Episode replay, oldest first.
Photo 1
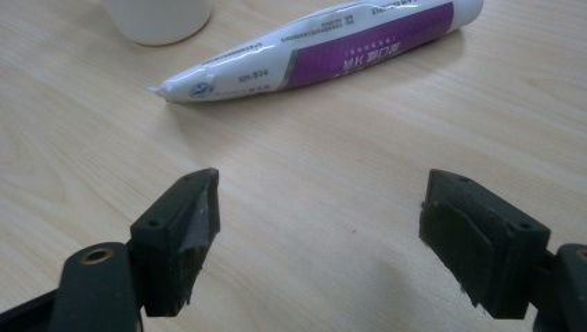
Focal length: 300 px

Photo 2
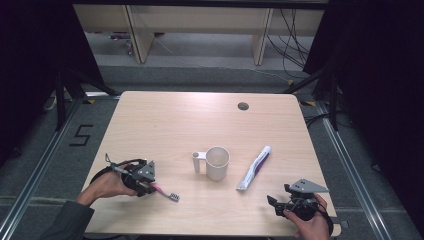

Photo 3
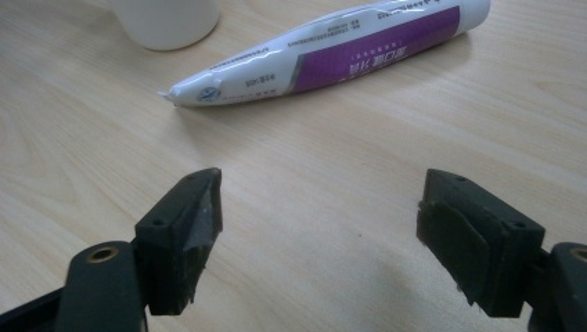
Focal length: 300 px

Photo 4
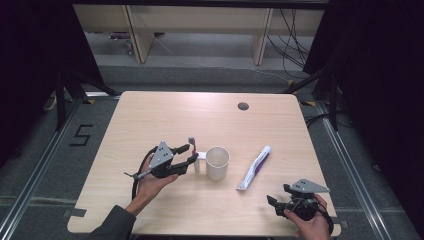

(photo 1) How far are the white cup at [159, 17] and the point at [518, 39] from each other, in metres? About 0.231 m
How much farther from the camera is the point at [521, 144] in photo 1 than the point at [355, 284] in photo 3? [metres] 0.028 m
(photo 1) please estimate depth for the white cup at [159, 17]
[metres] About 0.193 m
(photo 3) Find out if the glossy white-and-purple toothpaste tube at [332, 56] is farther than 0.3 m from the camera Nope
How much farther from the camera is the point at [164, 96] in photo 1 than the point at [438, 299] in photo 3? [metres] 0.043 m
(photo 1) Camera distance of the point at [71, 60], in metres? About 0.213 m
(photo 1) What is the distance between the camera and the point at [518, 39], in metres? About 0.192 m
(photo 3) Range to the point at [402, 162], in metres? About 0.152 m
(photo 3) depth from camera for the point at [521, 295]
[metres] About 0.065 m
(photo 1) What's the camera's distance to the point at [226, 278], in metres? About 0.127 m
